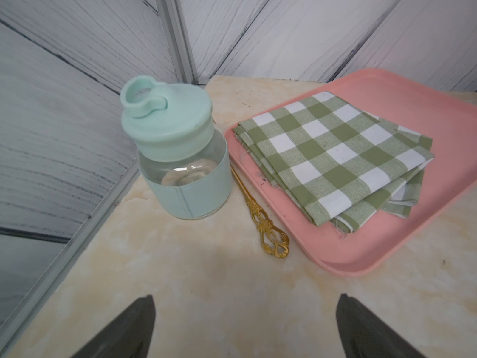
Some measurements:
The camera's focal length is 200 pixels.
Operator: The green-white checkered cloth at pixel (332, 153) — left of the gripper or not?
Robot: No
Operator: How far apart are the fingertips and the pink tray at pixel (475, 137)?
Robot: 33.4 cm
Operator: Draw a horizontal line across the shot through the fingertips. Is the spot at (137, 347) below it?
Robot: Yes
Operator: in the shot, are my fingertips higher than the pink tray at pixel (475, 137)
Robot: No
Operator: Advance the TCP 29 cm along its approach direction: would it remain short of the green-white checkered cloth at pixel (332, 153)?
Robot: No
